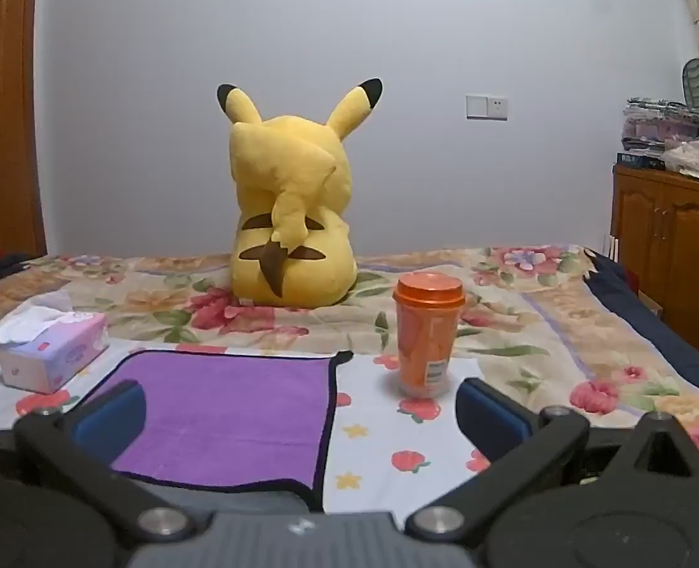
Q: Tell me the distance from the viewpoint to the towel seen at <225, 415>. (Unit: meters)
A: About 0.480 m
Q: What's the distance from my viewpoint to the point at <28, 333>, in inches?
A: About 19.8 in
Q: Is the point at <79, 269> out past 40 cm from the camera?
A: Yes
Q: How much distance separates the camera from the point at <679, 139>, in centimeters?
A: About 136.8 cm
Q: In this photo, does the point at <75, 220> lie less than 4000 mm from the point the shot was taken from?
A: Yes
